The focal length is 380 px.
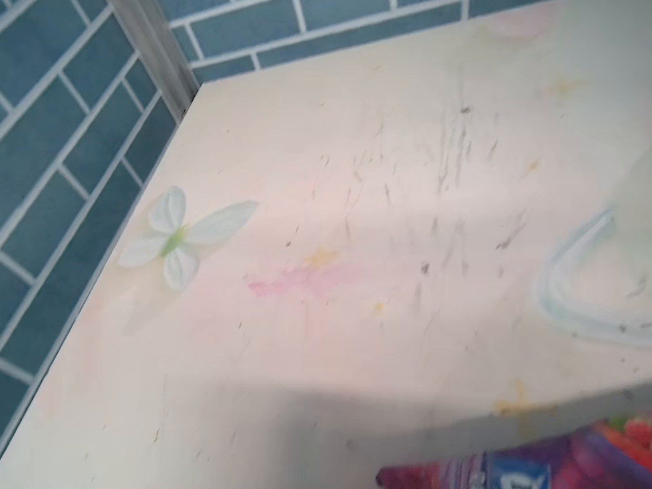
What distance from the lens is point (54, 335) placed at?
320mm

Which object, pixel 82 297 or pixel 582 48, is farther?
pixel 82 297

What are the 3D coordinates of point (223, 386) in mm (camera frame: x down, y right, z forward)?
(75, -58, 204)

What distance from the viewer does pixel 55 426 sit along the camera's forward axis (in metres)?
0.22

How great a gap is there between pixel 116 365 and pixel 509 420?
226mm

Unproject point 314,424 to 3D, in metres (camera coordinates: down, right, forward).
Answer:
(0.083, -0.006, 0.178)

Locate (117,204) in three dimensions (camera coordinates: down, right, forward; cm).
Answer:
(-3.6, -21.8, 39.9)

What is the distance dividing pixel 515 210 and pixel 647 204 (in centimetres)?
6.0

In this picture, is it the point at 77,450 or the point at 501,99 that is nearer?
the point at 77,450

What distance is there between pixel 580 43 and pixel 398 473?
0.32 meters

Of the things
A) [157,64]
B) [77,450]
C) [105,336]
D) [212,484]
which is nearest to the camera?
[212,484]

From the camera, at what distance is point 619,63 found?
28.5 cm

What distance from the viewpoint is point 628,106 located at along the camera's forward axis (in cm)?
25.7

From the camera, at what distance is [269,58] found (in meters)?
0.45

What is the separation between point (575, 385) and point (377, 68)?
0.30 m

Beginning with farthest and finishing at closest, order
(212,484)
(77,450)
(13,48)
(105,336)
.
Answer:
(13,48), (105,336), (77,450), (212,484)

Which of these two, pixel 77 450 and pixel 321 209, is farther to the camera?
pixel 321 209

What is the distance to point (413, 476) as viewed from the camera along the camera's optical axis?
137mm

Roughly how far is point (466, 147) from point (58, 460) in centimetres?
31.1

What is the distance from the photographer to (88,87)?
385mm

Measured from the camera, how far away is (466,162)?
0.26 metres

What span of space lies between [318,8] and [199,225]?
24.3cm

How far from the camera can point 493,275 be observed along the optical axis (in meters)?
0.20
